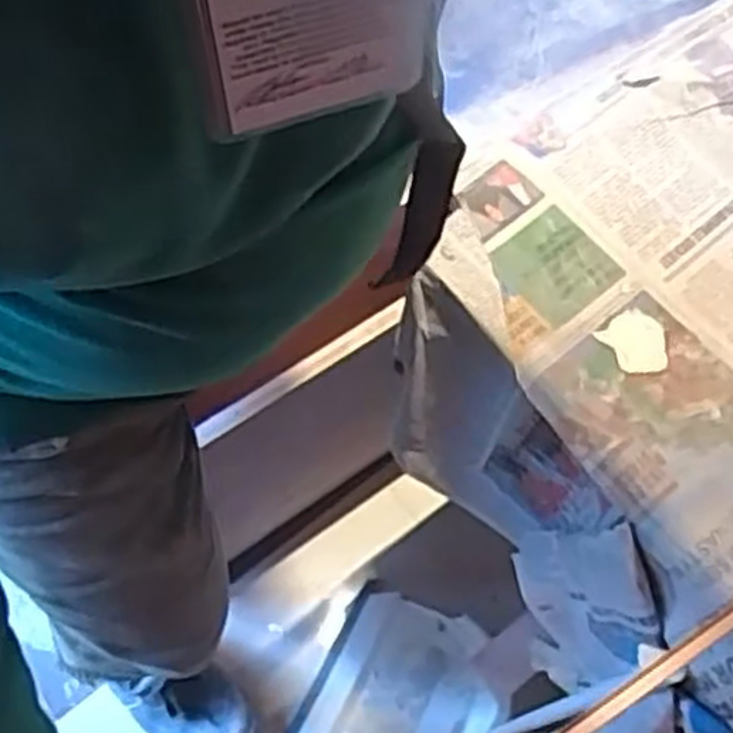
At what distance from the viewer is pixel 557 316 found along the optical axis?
2.153ft

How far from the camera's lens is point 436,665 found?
4.255ft

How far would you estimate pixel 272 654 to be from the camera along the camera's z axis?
51.04 inches

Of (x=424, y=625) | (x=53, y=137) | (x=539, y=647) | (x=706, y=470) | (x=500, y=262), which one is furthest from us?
(x=424, y=625)

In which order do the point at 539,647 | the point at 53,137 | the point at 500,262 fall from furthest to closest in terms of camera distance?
the point at 539,647, the point at 500,262, the point at 53,137

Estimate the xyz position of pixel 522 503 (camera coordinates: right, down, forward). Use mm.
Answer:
(121, 107, 763)

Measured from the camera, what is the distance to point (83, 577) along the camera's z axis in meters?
0.662

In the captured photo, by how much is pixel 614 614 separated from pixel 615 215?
0.286m

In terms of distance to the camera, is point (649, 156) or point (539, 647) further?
point (539, 647)

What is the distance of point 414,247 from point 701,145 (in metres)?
0.285

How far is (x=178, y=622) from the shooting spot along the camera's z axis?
2.536ft

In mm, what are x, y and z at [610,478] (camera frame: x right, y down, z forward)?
(155, 71, 622)

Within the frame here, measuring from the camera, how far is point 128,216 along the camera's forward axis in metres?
0.293

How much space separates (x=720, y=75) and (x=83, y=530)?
1.833 feet

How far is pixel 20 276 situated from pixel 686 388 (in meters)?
0.471

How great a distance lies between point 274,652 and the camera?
4.259 ft

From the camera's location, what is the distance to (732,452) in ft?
2.038

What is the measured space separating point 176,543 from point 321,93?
474 mm

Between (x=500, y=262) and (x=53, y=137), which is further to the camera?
(x=500, y=262)

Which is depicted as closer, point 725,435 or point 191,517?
point 725,435

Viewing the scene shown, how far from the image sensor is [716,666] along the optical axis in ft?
2.089

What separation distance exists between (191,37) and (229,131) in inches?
1.83

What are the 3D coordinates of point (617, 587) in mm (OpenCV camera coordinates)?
(173, 152, 675)
